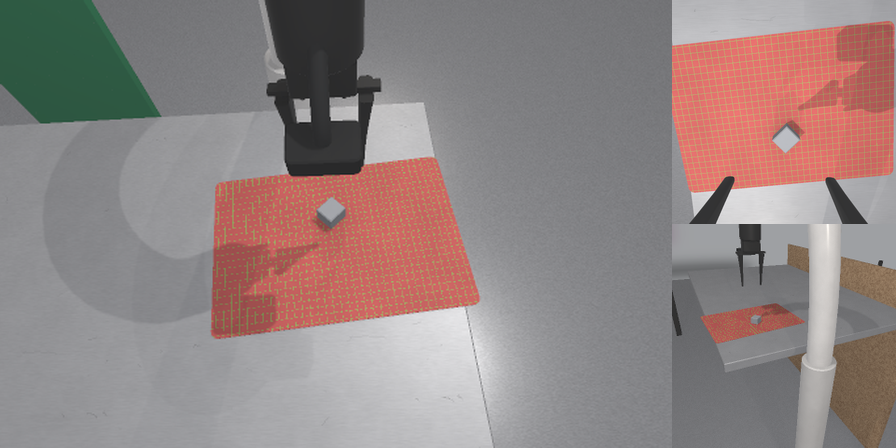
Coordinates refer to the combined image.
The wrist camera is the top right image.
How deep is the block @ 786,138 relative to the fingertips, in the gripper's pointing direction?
0.111 m
